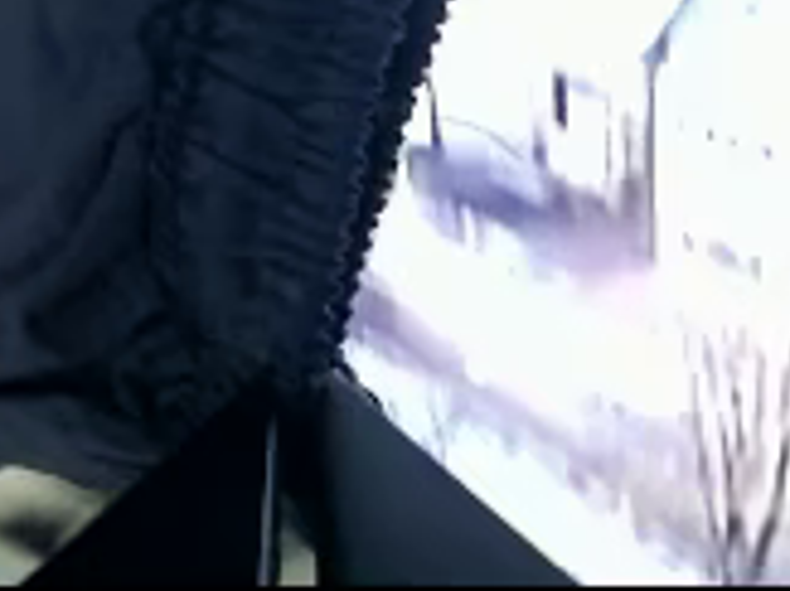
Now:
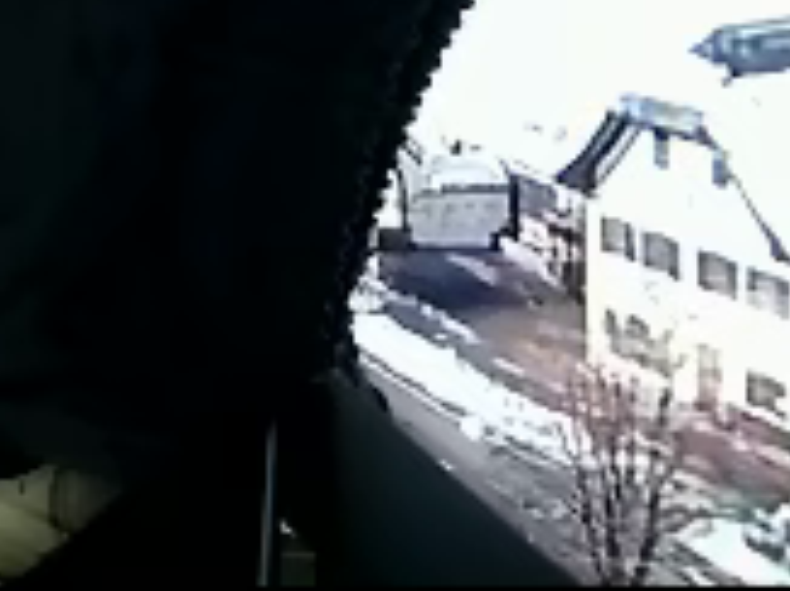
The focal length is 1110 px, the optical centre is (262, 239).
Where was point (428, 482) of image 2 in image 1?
on the gripper
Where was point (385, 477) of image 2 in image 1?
on the gripper
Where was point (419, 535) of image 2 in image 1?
on the gripper
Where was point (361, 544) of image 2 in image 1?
on the gripper
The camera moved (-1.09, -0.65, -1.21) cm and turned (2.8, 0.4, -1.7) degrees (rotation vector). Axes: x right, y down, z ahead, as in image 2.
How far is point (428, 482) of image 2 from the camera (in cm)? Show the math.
Same point in image 1: it moves with the camera, so can't triangulate
Estimated depth: about 12.6 cm
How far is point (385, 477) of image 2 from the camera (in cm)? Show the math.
Same point in image 1: it moves with the camera, so can't triangulate
Estimated depth: about 12.5 cm
